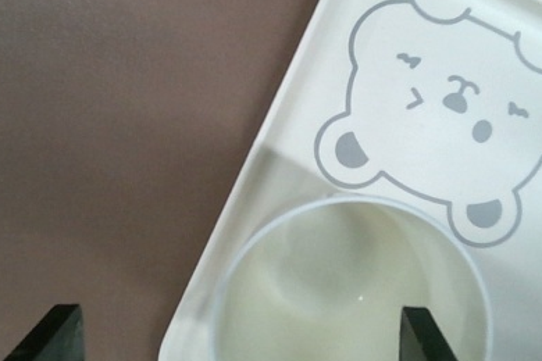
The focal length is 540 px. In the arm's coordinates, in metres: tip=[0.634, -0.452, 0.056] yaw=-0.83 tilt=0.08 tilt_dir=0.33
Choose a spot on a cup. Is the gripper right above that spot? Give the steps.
Cup: at (313, 296)
Where the gripper would land: (245, 286)
Gap right in the image ≈ 0.028 m
Gap up in the image ≈ -0.007 m
Image right, in the arm's axes = (cos(yaw), sin(yaw)) = (cos(-0.83), sin(-0.83)) = (0.675, -0.738)
Image up, in the arm's axes = (-sin(yaw), cos(yaw)) = (0.738, 0.675)
Move = gap right × image right + gap up × image up = 0.028 × (0.675, -0.738) + (-0.007) × (0.738, 0.675) = (0.014, -0.025) m
New position = tip + move = (0.634, -0.452) + (0.014, -0.025) = (0.648, -0.477) m
Length of the move = √(0.014² + (-0.025)²) = 0.029 m
Lined up (within 0.02 m)? 0.029 ≥ 0.02, so no
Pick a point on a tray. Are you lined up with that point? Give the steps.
Tray: at (448, 92)
Where the gripper would land: (245, 286)
Gap right in the image ≈ 0.086 m
Gap up in the image ≈ 0.077 m
Image right, in the arm's axes = (cos(yaw), sin(yaw)) = (cos(-0.83), sin(-0.83)) = (0.675, -0.738)
Image up, in the arm's axes = (-sin(yaw), cos(yaw)) = (0.738, 0.675)
Move = gap right × image right + gap up × image up = 0.086 × (0.675, -0.738) + 0.077 × (0.738, 0.675) = (0.115, -0.011) m
New position = tip + move = (0.634, -0.452) + (0.115, -0.011) = (0.749, -0.463) m
Length of the move = √(0.115² + (-0.011)²) = 0.116 m
Lined up (within 0.02 m)? 0.116 ≥ 0.02, so no
